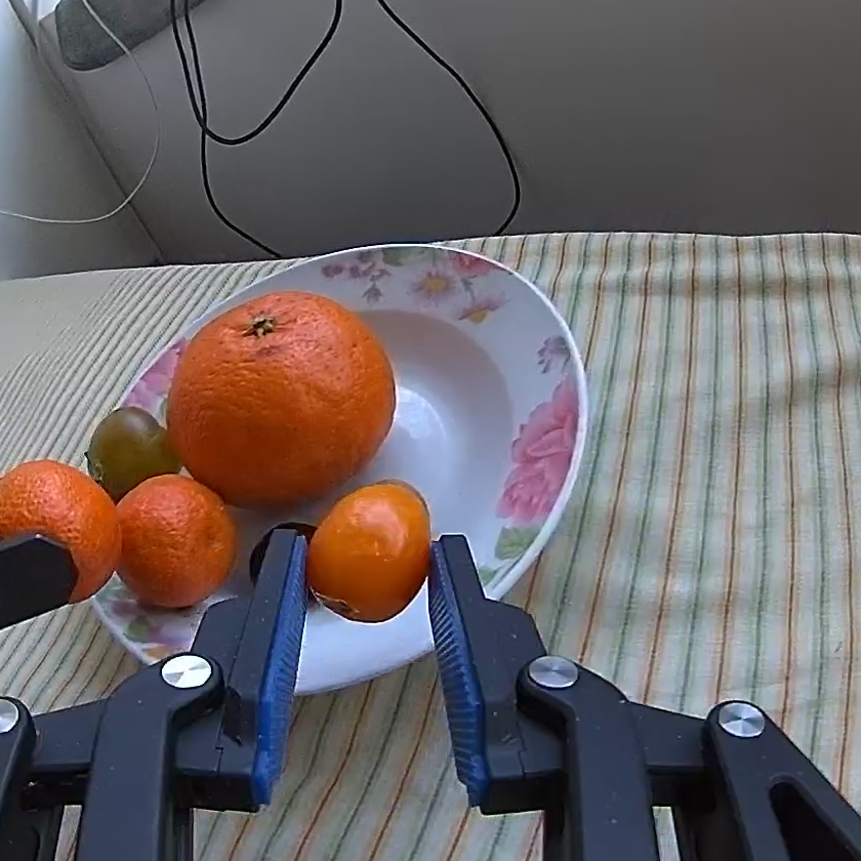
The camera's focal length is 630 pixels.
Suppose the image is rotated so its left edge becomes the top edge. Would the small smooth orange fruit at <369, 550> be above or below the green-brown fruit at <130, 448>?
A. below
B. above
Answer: A
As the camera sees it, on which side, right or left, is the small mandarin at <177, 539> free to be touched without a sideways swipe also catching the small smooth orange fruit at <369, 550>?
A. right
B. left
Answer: B
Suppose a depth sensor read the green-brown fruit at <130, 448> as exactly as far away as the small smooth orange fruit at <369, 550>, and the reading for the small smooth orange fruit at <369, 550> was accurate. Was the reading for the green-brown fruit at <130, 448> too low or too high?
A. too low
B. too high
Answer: A
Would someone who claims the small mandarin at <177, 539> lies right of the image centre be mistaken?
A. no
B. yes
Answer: B
